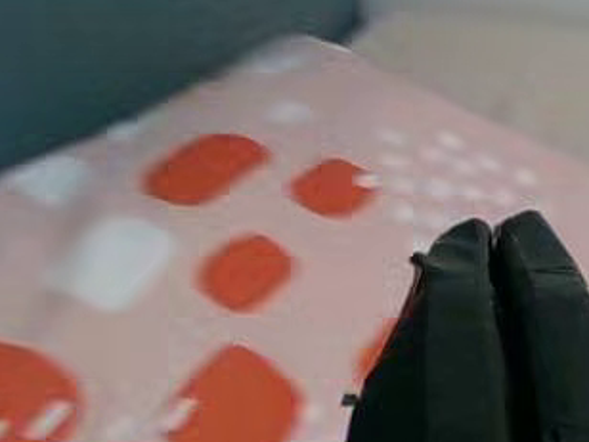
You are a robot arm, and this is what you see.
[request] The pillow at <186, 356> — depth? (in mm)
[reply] 348 millimeters
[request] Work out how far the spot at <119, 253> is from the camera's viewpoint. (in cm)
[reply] 37.5 centimeters
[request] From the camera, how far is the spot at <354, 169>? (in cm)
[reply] 43.3 centimeters
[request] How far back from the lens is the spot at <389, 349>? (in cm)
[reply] 7.9 centimeters
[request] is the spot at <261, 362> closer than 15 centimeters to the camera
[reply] No
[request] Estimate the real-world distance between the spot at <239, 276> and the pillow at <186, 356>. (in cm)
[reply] 4.7 centimeters
